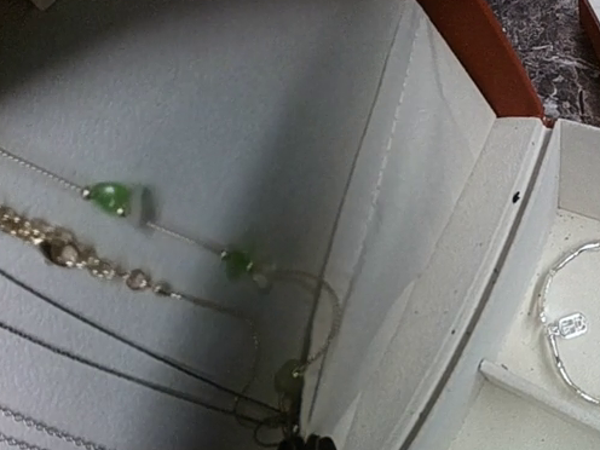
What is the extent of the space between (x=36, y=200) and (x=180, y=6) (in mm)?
45

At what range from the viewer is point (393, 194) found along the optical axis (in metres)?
0.110

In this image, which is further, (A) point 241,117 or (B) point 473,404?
(B) point 473,404

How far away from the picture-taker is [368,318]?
11.1cm

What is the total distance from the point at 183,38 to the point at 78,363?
0.066 meters

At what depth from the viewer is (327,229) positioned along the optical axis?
0.098 m

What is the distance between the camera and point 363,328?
11.0 centimetres

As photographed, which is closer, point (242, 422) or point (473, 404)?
point (242, 422)

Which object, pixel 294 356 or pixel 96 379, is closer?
pixel 96 379

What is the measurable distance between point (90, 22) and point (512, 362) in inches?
6.77

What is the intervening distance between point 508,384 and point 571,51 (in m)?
0.192

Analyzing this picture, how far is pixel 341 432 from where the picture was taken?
0.361ft

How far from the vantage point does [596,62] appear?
182 mm

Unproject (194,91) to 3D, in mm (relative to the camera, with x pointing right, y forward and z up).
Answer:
(-20, 75, 26)

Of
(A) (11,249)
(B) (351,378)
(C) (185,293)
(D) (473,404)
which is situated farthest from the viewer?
(D) (473,404)

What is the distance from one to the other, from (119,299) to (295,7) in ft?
0.235

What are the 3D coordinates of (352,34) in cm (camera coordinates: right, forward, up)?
(1.3, 9.4, 4.7)

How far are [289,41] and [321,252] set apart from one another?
0.049m

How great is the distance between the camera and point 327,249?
0.325ft

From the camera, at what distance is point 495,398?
0.140 m

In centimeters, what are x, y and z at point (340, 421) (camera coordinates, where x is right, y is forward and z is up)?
(1.2, 10.9, -5.6)

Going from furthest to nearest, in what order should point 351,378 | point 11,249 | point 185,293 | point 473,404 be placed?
1. point 473,404
2. point 351,378
3. point 185,293
4. point 11,249

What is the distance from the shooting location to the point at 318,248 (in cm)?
9.7
